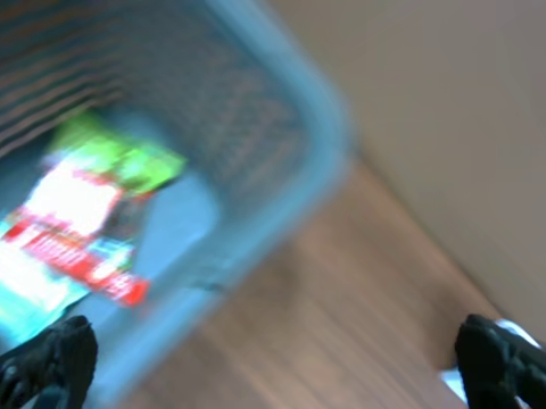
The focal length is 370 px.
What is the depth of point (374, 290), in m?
0.573
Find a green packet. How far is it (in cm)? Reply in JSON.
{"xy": [142, 165], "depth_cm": 45.2}
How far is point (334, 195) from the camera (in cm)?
60.1
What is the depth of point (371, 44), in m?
0.488
